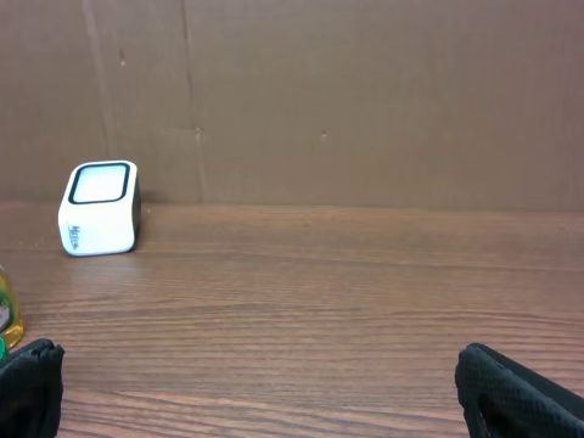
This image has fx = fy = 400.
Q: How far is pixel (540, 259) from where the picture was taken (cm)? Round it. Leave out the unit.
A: 49
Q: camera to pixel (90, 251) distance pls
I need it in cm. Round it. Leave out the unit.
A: 48
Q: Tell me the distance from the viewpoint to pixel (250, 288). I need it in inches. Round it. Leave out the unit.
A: 17
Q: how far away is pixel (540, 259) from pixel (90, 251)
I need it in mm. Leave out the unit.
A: 556
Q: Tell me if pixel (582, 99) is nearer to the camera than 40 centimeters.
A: no
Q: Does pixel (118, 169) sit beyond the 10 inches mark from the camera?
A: yes
